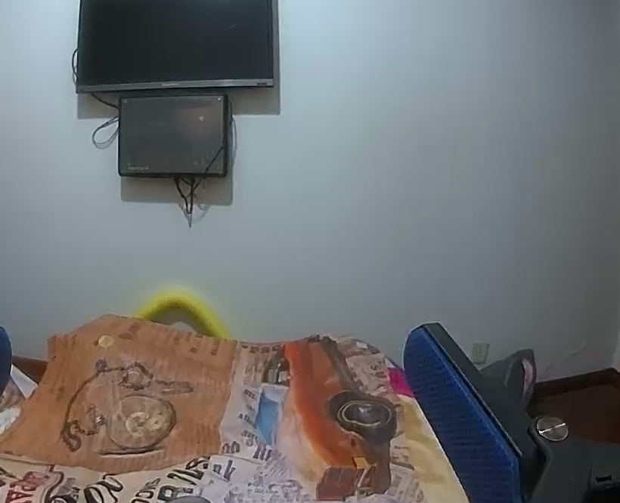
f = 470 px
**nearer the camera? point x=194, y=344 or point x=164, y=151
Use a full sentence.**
Weighing point x=194, y=344 against point x=164, y=151 for camera distance, the nearer is point x=194, y=344.

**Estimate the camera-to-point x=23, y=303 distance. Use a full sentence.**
Measured from the camera, point x=23, y=303 is 1.61 meters away.

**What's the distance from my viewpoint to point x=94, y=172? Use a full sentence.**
Point x=94, y=172 sits 1.55 meters from the camera.

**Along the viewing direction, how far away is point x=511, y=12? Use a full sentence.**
The estimated depth of point x=511, y=12 from the camera is 1.58 meters.

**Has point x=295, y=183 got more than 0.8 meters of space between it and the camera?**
yes

